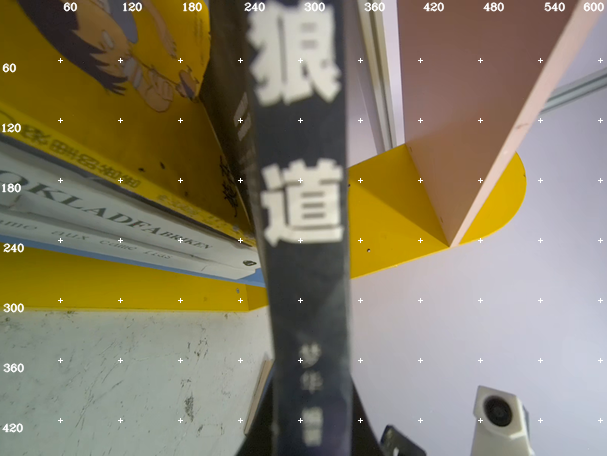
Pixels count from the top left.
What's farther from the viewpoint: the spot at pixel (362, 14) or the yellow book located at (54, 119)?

the spot at pixel (362, 14)

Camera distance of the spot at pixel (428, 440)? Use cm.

57.1 cm

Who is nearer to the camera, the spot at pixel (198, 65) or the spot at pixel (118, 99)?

the spot at pixel (118, 99)

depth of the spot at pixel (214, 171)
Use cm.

15.3 cm

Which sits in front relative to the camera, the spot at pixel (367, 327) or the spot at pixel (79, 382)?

the spot at pixel (79, 382)

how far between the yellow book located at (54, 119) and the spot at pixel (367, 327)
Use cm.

69.9 cm

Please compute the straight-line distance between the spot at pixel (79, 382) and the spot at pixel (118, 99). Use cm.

27.8 cm

